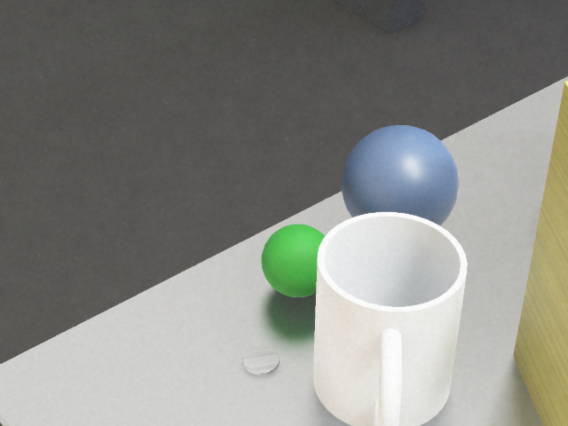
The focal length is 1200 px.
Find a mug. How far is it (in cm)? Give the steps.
Pixel: (387, 335)
Edge pixels: (315, 316), (459, 322)
Size in the image = sqrt((459 - 315)^2 + (322 - 316)^2) = 144 px
Physical size: about 6.8 cm
Depth = focal length * physical size / size in the image = 1200 * 6.8 / 144 = 56.7 cm
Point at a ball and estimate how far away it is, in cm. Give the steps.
Pixel: (292, 259)
Edge pixels: (285, 294), (297, 224)
Size in the image = sqrt((297 - 285)^2 + (294 - 224)^2) = 71 px
Physical size: about 3.8 cm
Depth = focal length * physical size / size in the image = 1200 * 3.8 / 71 = 64.2 cm
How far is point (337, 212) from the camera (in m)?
0.717
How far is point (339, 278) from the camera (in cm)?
60.0
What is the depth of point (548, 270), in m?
0.563
